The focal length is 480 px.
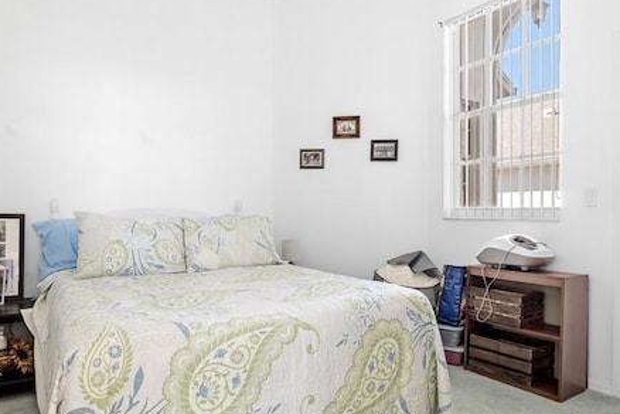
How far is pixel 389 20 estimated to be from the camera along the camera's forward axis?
4001 mm

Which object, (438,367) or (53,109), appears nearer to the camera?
(438,367)

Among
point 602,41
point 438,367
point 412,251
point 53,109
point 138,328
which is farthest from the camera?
point 412,251

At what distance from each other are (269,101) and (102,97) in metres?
1.41

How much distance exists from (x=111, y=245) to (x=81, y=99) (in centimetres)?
124

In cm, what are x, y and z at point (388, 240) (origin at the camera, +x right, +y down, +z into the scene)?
(65, 28, 397)

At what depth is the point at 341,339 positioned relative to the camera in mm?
1833

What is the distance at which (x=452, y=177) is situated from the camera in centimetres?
374

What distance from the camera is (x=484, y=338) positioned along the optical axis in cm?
303

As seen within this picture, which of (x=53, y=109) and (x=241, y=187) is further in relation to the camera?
(x=241, y=187)

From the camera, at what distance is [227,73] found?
4052mm

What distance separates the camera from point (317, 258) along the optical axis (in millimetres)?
4200

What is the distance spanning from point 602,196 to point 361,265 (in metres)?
1.89

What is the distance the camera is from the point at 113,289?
7.36 feet

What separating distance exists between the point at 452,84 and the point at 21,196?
3.17 metres

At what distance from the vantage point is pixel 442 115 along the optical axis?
3.74 meters

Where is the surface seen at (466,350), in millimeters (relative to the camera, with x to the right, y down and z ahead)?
(1023, 941, 3141)

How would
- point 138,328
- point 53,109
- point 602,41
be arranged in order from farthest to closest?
point 53,109 → point 602,41 → point 138,328

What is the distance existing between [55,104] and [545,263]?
336 cm

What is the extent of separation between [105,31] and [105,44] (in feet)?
0.30

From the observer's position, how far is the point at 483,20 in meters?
3.52

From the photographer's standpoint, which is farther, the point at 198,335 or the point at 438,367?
the point at 438,367

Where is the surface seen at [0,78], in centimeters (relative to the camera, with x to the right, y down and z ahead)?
(-198, -82, 310)
